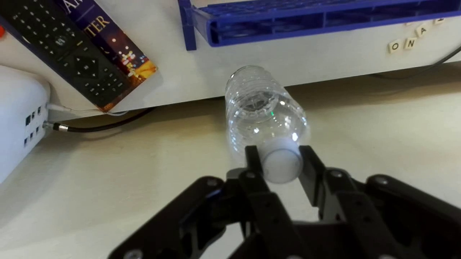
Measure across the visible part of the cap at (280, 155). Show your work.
True size: about 2.8 cm
Edge pixels: (276, 138), (286, 182)
Size in pixels = sqrt((286 - 276)^2 + (182 - 138)^2) = 45 px
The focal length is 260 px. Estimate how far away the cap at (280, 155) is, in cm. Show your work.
Distance = focal length * true size / size in pixels = 260 * 2.8 / 45 = 16.2 cm
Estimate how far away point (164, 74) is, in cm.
41.6
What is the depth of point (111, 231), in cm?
27.4
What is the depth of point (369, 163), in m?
0.360
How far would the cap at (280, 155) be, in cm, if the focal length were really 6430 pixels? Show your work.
Distance = focal length * true size / size in pixels = 6430 * 2.8 / 45 = 400.1 cm
